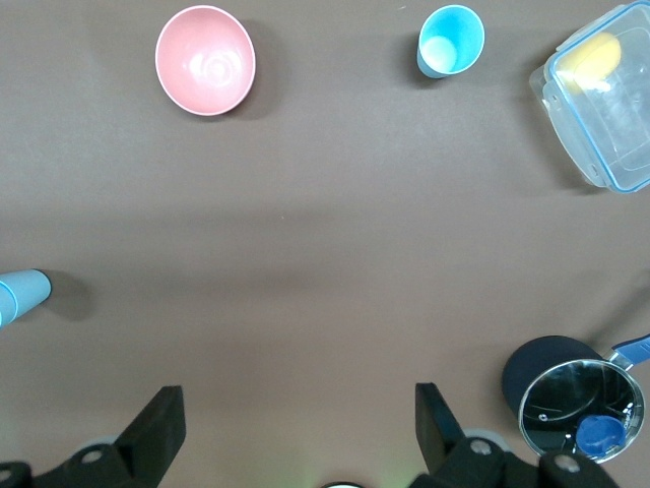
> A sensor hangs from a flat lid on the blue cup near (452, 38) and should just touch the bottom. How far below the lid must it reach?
around 5.7 cm
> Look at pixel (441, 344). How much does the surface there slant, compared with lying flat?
around 0°
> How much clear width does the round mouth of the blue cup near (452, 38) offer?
around 7.1 cm
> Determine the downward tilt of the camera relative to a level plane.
around 77°
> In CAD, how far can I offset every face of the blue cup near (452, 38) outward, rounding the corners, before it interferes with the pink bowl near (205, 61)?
around 21.2 cm
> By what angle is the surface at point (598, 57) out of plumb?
around 78°
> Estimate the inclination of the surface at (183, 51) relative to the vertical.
around 45°
